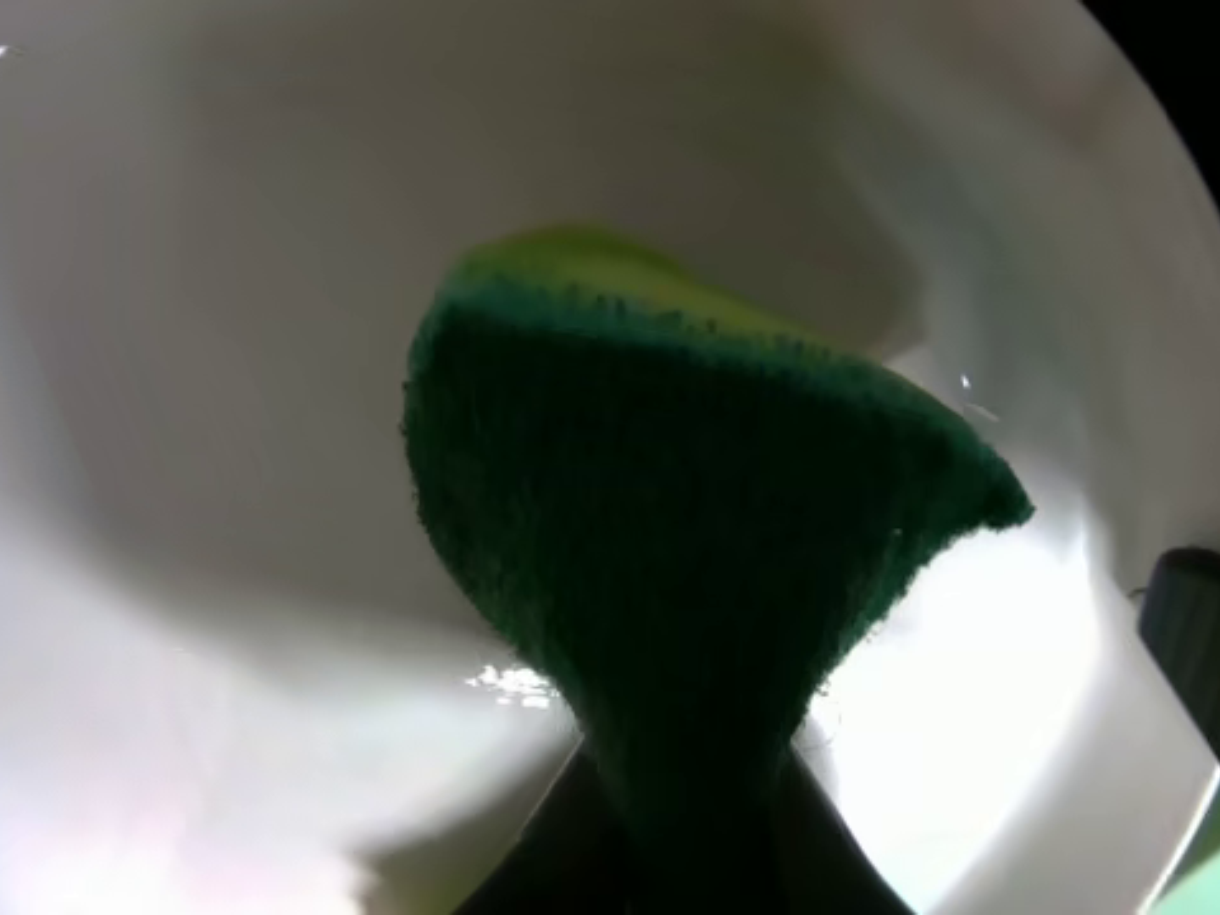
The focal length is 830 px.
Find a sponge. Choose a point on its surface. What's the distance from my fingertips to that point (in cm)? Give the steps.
Where the fingertips would meet: pixel (678, 750), depth ≈ 9.5 cm
Sponge: pixel (697, 484), depth ≈ 6.5 cm
Forward = object depth - fingertip depth = 6.5 - 9.5 = -3.0 cm
Right of the fingertips ≈ 0.2 cm
Down from the fingertips ≈ -3.2 cm
Distance = √(forward² + right² + down²) = √((-3.0)² + 0.2² + (-3.2)²) = 4.4 cm
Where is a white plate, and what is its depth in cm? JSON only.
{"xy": [184, 179], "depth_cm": 8.1}
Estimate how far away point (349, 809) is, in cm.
10.8
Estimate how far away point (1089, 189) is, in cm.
8.8
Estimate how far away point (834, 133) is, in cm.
9.1
